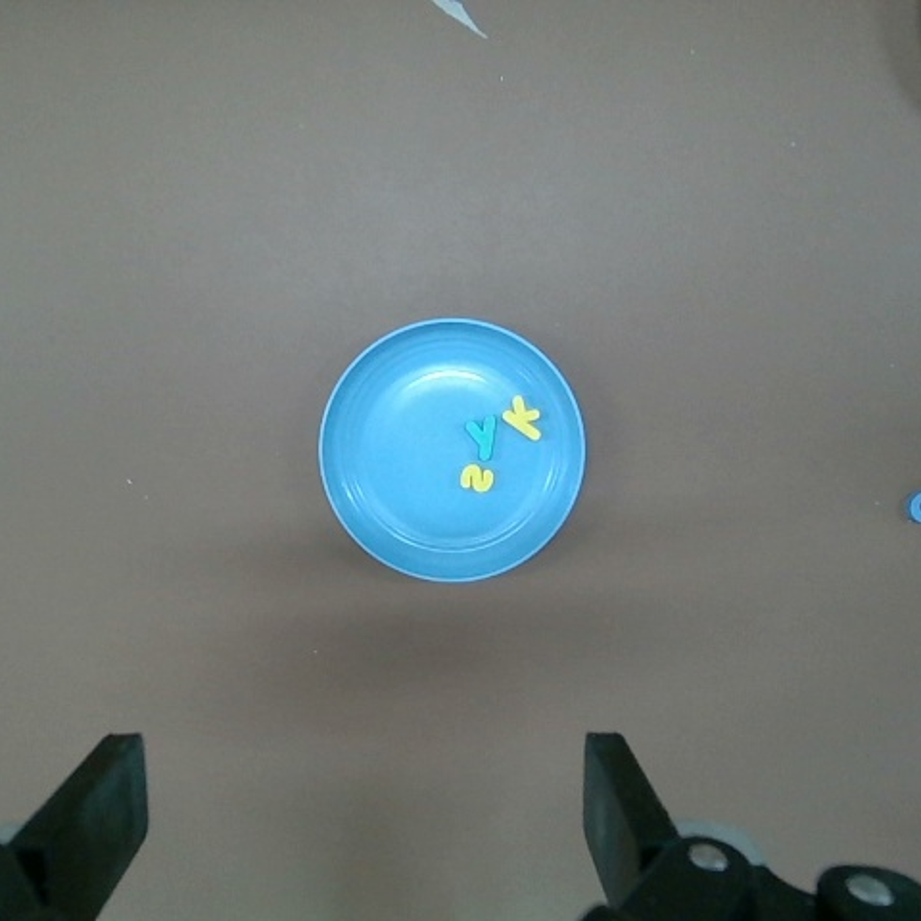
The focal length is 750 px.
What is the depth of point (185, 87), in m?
0.548
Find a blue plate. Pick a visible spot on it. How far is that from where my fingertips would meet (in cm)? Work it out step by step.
Where the fingertips would meet: at (368, 750), depth ≈ 16.4 cm
Blue plate: at (449, 478), depth ≈ 57.2 cm
Forward = object depth - fingertip depth = 57.2 - 16.4 = 40.8 cm
Right of the fingertips ≈ 3.7 cm
Down from the fingertips ≈ -5.5 cm
Total distance = √(forward² + right² + down²) = √(40.8² + 3.7² + (-5.5)²) = 41.3 cm
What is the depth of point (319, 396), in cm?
57.7
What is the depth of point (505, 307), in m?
0.562
